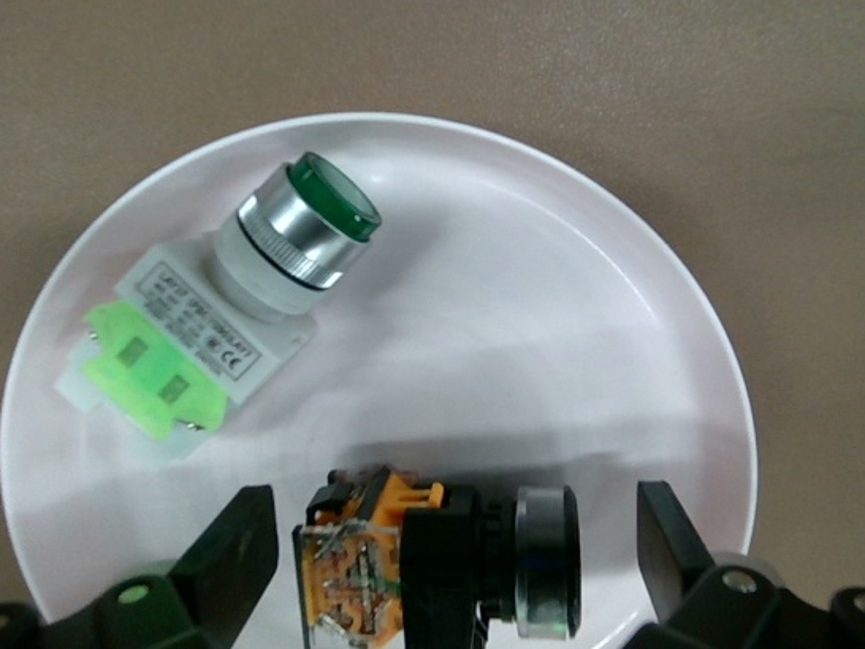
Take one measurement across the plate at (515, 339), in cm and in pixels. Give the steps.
Real span ≈ 17.3 cm
Opposite edges: (8, 383), (740, 379)
Apparent span = √((740 − 8)² + (383 − 379)²) = 732 px
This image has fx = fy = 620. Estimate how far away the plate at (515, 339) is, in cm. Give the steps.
Depth = focal length × real span ÷ apparent span = 620 × 17.3 ÷ 732 = 14.7 cm
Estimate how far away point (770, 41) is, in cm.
14.9
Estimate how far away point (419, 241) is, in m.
0.155
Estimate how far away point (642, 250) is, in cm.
14.4
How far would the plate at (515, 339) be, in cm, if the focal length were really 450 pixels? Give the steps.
Depth = focal length × real span ÷ apparent span = 450 × 17.3 ÷ 732 = 10.6 cm
